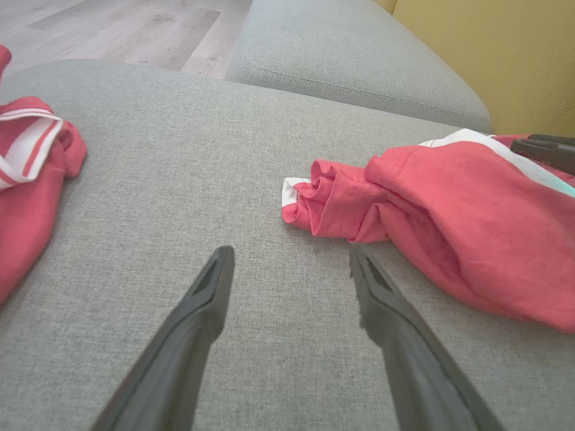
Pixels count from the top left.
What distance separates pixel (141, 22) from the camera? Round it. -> 62 inches.
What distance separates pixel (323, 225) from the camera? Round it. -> 7 inches.
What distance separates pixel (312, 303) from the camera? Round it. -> 6 inches.
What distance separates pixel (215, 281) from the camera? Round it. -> 3 inches.
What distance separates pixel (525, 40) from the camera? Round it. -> 24 inches.
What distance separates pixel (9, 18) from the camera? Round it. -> 51 inches.
